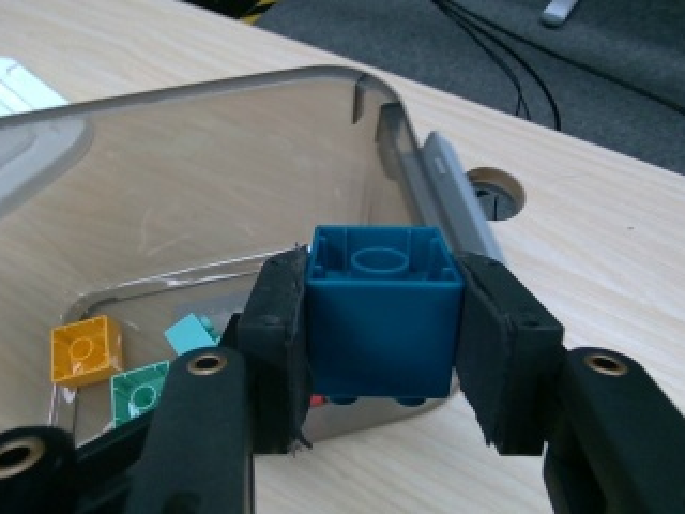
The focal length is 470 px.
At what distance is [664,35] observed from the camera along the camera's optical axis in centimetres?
141.4

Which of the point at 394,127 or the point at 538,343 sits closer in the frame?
the point at 538,343

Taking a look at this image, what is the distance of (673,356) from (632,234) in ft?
0.284

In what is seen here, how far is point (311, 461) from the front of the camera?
9.89 inches

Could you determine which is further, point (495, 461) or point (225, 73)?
point (225, 73)

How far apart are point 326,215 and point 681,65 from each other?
153.4 cm

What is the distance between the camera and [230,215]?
28.6 centimetres

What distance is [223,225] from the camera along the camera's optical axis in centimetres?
29.3

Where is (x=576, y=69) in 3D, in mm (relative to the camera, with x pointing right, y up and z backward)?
(678, 542, -1341)

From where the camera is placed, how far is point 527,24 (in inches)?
57.12

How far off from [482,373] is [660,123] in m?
1.461

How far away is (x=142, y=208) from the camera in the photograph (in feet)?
0.876

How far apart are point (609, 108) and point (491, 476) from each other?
4.297ft

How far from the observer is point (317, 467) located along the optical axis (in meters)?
0.250

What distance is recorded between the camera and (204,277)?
308 mm

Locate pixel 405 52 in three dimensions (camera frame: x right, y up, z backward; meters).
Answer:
(0.190, 0.615, -1.396)

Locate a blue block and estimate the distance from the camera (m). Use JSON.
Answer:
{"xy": [379, 311], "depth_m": 0.087}
